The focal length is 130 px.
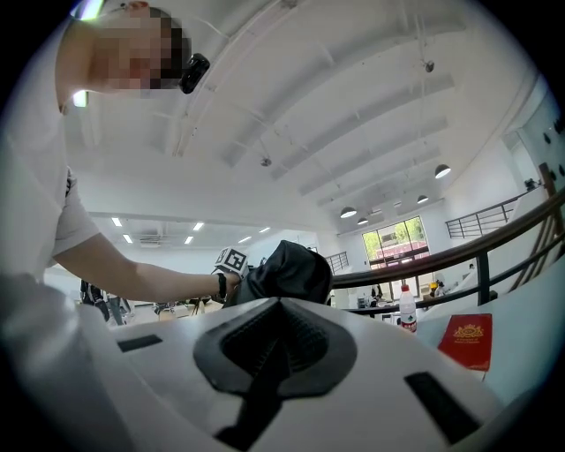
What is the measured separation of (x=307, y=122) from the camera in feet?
7.56

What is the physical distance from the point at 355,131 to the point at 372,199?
3940 mm

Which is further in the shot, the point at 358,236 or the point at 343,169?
the point at 358,236

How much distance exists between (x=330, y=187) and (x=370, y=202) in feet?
8.10

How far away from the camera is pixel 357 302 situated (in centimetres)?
606.2

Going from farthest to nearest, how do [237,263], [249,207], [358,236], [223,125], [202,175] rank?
[358,236]
[249,207]
[202,175]
[223,125]
[237,263]

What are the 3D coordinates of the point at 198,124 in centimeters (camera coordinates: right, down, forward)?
(-130.2, -160.2, 153.8)

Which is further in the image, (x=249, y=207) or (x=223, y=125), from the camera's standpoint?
(x=249, y=207)

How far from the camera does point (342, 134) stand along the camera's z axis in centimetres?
252.7

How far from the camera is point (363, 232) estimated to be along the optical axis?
6187 millimetres

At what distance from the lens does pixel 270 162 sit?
216.3cm

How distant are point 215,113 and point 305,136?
6.370 feet

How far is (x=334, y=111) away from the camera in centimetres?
209.2

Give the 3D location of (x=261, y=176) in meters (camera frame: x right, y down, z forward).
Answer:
(-0.604, -1.487, 3.648)

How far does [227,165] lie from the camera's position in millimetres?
2822

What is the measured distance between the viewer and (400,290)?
495.4 cm

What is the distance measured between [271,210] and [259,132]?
6.539ft
